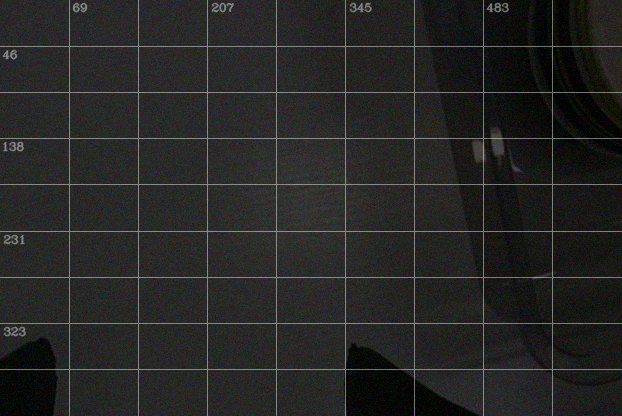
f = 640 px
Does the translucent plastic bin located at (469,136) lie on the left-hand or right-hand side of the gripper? Easy: right.
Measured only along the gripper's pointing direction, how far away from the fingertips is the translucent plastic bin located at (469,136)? 0.242 m ahead.
